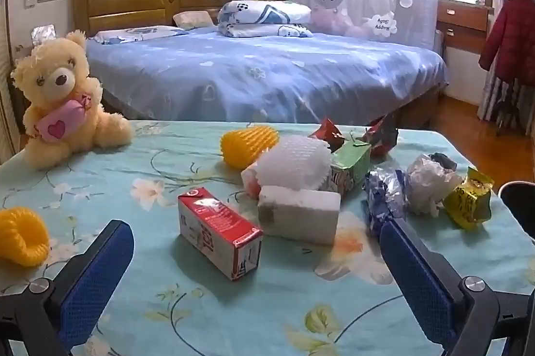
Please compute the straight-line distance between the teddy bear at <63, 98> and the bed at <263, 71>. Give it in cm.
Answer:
Roughly 50.8 cm in a straight line.
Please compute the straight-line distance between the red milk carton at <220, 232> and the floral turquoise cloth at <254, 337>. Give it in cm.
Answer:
Roughly 10.0 cm in a straight line.
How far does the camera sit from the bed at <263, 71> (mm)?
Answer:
It's about 792 mm away.
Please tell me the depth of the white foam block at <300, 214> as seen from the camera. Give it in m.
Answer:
Depth: 0.303 m.
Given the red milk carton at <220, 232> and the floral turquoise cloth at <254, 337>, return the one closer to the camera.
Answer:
The floral turquoise cloth is nearer the lens.
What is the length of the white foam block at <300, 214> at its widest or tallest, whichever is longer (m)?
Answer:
Somewhere around 0.084 m.
